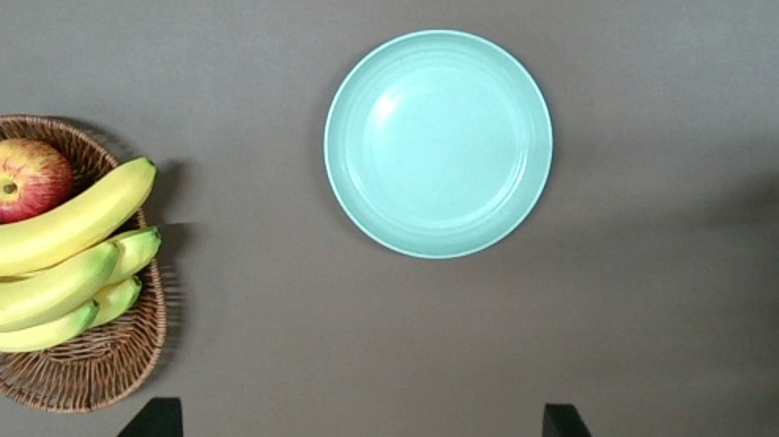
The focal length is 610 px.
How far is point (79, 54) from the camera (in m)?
0.547
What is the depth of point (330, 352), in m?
0.592
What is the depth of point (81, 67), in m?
0.549
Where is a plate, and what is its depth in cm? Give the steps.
Pixel: (437, 133)
Opposite edges: (357, 225), (519, 63)
Size in pixels = sqrt((519 - 357)^2 + (225 - 63)^2) = 229 px
Physical size: about 19.9 cm
Distance from the camera = focal length * physical size / size in pixels = 610 * 19.9 / 229 = 53.0 cm
